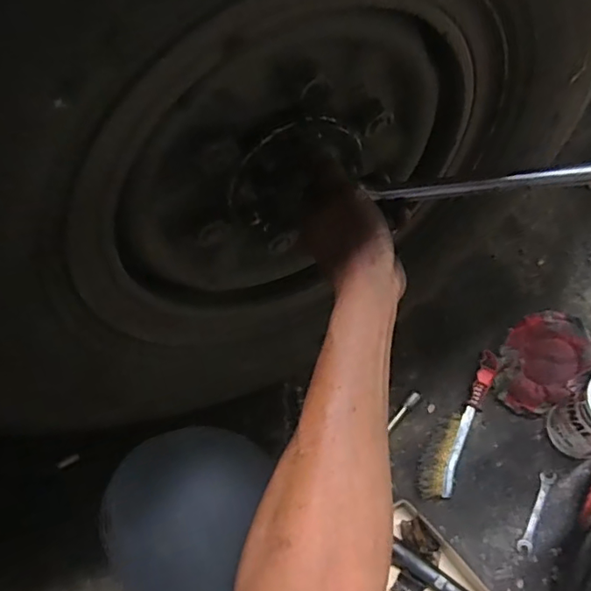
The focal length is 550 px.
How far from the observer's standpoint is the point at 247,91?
43.0 cm

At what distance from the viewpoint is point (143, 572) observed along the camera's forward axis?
33.9 centimetres

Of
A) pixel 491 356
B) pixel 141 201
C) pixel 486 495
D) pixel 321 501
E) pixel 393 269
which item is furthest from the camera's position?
pixel 491 356

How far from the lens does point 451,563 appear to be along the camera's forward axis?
0.704m

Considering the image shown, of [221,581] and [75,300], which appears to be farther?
[75,300]

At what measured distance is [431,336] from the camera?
34.01 inches

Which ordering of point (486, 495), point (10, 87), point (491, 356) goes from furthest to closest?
point (491, 356) → point (486, 495) → point (10, 87)

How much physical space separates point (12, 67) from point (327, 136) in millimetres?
270

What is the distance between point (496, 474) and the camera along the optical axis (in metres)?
0.768

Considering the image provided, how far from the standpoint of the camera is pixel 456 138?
0.565 metres

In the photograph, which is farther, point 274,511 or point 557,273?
point 557,273

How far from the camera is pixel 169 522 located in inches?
13.10

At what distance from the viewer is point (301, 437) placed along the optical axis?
339mm

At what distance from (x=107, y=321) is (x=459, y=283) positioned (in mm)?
575

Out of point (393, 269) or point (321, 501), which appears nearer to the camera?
point (321, 501)

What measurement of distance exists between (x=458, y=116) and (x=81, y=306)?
386 millimetres

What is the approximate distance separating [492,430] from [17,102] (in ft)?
2.400

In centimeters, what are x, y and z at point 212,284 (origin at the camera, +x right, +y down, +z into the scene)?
(-8.4, -1.0, 58.1)

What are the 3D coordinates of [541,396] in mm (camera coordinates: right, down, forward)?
(366, 150, 786)

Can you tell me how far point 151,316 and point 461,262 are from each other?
53.8cm

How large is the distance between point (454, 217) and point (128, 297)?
58.1 cm

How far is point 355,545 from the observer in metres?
0.302

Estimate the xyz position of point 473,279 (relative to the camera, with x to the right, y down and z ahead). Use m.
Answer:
(0.291, -0.026, 0.883)
